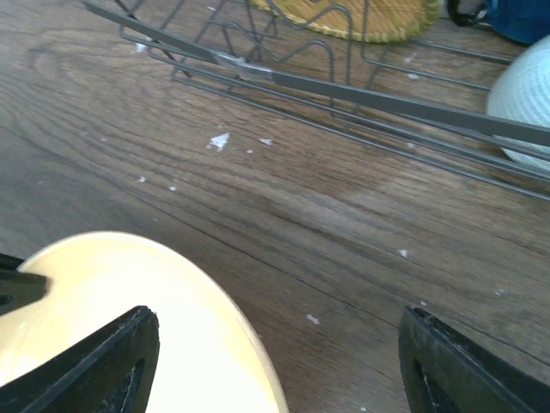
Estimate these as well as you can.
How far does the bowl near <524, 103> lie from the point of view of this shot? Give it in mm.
202
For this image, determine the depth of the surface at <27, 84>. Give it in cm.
37.7
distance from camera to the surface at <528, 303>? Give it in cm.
20.8
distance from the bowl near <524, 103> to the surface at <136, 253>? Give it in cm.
24.2
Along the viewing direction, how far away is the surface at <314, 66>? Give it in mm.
304
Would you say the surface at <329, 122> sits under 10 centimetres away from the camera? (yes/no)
No
